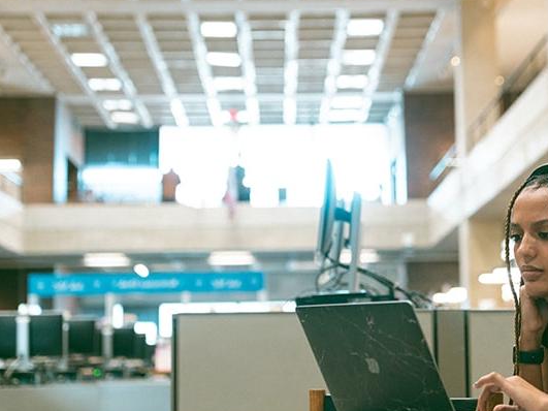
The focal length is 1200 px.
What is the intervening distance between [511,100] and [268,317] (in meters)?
17.0

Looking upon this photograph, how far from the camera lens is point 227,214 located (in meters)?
23.6

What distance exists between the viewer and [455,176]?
2006cm

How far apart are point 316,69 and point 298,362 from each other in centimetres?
1846

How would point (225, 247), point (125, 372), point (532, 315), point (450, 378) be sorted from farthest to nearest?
point (225, 247) > point (125, 372) > point (450, 378) > point (532, 315)

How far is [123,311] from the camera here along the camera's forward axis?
27.9m

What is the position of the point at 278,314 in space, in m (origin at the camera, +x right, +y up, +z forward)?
(0.02, -0.49, 5.38)

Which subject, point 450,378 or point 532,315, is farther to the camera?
point 450,378

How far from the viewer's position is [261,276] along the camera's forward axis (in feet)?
57.6

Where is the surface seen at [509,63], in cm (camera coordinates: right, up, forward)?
(485, 293, 2449)

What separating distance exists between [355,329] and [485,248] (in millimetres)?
17458

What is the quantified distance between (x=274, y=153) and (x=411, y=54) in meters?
7.43

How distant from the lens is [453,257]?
2606cm

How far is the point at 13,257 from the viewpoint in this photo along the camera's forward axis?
82.1 feet

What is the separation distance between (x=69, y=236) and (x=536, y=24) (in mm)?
9808

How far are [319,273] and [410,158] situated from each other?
65.4 feet

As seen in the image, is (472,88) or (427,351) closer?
(427,351)

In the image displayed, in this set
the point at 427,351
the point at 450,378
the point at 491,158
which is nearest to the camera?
the point at 427,351

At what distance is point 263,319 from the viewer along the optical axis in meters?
5.41

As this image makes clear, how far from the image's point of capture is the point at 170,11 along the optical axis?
19212 millimetres

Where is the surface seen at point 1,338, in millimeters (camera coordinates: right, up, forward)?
(-2665, -1297, 12003)

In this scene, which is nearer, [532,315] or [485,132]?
[532,315]

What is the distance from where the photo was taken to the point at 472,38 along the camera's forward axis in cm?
1945
